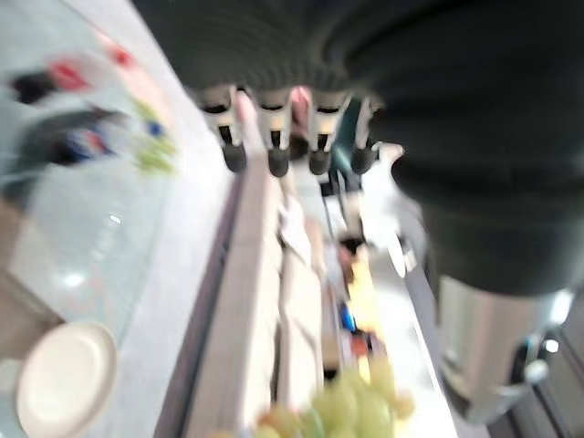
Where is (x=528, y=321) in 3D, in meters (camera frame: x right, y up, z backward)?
(0.082, -0.030, -0.102)

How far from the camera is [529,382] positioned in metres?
0.13

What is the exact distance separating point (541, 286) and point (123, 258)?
773 millimetres

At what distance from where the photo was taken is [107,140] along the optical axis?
1.774 feet

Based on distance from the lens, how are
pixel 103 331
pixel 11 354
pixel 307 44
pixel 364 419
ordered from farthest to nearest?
1. pixel 103 331
2. pixel 11 354
3. pixel 364 419
4. pixel 307 44

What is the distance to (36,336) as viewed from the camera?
0.47 m

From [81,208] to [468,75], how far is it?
28.33 inches

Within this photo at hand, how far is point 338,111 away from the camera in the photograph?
0.386 ft

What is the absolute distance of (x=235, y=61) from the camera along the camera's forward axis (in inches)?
2.86

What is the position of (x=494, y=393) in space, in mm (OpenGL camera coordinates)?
(95, -75, -137)

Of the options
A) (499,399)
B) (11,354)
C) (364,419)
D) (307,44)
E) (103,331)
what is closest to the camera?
(307,44)

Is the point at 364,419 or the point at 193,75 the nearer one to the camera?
the point at 193,75

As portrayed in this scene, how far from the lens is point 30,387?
0.43 m

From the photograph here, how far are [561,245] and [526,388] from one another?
0.10 meters

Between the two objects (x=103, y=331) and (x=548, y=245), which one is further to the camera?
(x=103, y=331)

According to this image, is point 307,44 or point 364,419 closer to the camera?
point 307,44

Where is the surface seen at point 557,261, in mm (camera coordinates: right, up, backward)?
(74, -7, -81)

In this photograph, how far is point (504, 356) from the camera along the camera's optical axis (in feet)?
0.39

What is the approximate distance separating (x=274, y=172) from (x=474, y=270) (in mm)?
108

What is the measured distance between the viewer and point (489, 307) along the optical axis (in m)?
0.10

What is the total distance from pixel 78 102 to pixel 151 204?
0.29 meters

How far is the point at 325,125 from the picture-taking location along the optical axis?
0.13 meters

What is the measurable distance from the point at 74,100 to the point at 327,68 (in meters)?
0.73
